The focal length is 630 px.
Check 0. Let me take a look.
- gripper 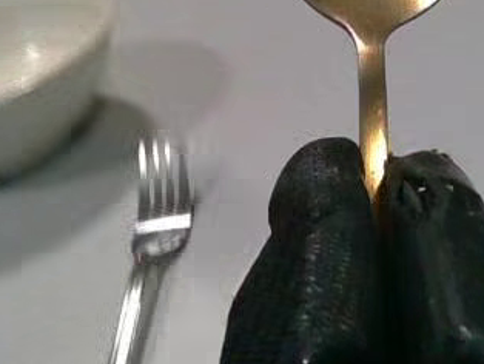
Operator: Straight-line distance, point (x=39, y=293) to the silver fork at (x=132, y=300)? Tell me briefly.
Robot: I get 0.043 meters.
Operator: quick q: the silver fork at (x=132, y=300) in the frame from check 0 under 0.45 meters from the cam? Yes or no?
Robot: yes
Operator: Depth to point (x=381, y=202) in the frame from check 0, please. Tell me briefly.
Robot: Maybe 0.091 meters.
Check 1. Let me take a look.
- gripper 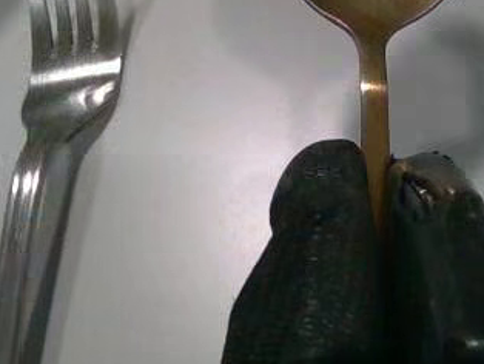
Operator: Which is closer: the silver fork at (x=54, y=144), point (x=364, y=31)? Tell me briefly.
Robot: Point (x=364, y=31), by the look of it.
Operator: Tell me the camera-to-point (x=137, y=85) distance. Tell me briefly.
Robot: It's roughly 0.167 meters from the lens.
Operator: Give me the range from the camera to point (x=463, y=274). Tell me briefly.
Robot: Approximately 0.065 meters.
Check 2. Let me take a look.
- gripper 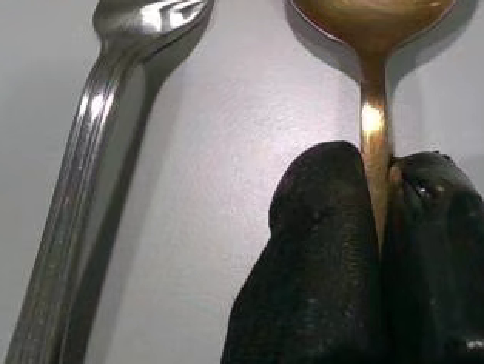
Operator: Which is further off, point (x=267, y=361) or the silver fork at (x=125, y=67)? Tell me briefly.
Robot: The silver fork at (x=125, y=67) is more distant.
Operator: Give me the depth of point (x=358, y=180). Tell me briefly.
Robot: Somewhere near 0.082 meters.
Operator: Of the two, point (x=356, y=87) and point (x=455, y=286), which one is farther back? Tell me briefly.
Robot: Point (x=356, y=87) is the more distant one.
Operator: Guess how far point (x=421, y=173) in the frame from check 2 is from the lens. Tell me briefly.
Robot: 0.080 meters from the camera.
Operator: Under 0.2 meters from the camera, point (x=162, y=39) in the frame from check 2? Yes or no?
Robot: yes
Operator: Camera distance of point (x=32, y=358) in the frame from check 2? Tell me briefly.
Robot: It's 0.109 meters away.
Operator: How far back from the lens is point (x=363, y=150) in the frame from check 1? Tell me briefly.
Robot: Somewhere near 0.104 meters.
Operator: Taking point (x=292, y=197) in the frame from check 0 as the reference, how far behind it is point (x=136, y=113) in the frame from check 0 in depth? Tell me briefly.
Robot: 0.275 meters more distance.
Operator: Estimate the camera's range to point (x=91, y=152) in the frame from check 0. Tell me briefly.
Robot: It's 0.336 meters away.
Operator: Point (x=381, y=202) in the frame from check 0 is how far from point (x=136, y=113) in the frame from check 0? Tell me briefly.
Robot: Somewhere around 0.280 meters.
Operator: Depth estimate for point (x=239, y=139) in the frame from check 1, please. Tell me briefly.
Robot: Its depth is about 0.151 meters.
